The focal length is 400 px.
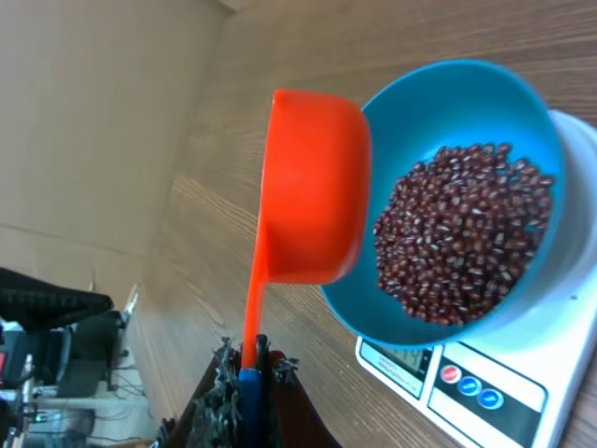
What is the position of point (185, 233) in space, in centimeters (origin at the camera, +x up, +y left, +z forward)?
(-1.9, 22.9, 80.3)

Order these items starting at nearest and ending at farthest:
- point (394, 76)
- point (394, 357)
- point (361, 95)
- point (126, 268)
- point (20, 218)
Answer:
point (394, 357), point (394, 76), point (361, 95), point (20, 218), point (126, 268)

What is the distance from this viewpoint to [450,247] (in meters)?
0.261

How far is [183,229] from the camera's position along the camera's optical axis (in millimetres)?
820

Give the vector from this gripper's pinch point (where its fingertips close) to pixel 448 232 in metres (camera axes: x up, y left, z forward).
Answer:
(0.029, -0.103, 0.171)

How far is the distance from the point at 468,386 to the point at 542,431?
45mm

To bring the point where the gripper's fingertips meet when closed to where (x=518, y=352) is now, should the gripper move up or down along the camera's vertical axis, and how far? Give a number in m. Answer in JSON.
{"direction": "down", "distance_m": 0.042}

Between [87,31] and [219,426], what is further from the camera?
[87,31]

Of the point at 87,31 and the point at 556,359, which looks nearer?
the point at 556,359

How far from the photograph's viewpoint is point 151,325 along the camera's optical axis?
84.1 centimetres

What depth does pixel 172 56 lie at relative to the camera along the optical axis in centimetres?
89.1

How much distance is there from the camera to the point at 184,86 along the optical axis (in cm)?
92.6

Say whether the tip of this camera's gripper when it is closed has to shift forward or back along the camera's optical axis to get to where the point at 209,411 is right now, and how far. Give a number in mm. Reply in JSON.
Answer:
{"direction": "back", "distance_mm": 31}

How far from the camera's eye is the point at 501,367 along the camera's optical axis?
256 mm

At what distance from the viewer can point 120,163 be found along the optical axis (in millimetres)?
886

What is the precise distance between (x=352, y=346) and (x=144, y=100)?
2.463 ft

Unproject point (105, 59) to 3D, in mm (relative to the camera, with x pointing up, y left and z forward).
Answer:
(349, 408, 812)

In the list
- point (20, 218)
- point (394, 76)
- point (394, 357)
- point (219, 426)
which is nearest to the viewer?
point (219, 426)

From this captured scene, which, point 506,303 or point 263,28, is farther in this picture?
point 263,28

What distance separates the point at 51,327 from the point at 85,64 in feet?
2.331

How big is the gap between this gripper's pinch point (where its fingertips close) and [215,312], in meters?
0.544

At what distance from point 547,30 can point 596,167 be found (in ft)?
0.457

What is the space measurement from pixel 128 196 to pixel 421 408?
0.811 metres

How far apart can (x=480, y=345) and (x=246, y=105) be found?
567 millimetres

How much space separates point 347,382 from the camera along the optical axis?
0.378 meters

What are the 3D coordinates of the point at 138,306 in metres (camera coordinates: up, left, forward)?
(-0.200, 0.388, 0.946)

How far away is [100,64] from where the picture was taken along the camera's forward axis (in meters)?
0.810
